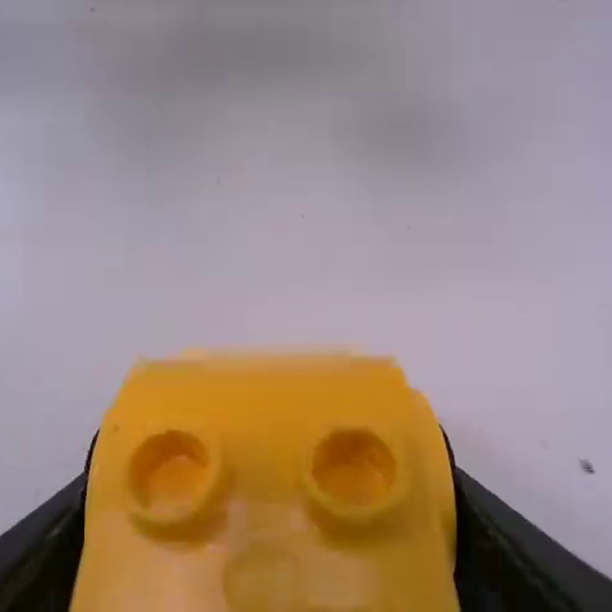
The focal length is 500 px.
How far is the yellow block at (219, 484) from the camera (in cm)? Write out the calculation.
True span ≈ 5.7 cm
Edge pixels: (88, 484), (451, 484)
Apparent span = 451 − 88 = 363 px
Depth = focal length × true span / apparent span = 500 × 5.7 / 363 = 7.9 cm
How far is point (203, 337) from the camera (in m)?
0.13
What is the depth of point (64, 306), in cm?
13.9
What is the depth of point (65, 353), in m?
0.13
